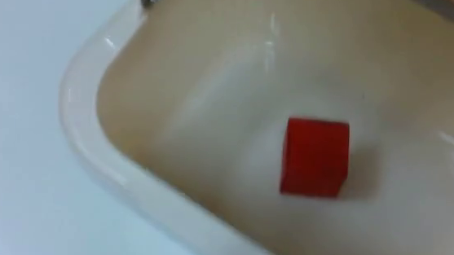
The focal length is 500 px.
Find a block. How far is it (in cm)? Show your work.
Location: (315, 156)
Opposite edges: (311, 197), (319, 120)
Span in the image = sqrt((319 - 311)**2 + (197 - 120)**2) = 77 px
Physical span ~ 6.5 cm
Distance = focal length * physical span / span in the image = 500 * 6.5 / 77 = 42.2 cm
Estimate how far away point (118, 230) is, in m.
0.412
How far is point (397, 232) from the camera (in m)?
0.411
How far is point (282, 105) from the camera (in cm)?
45.3
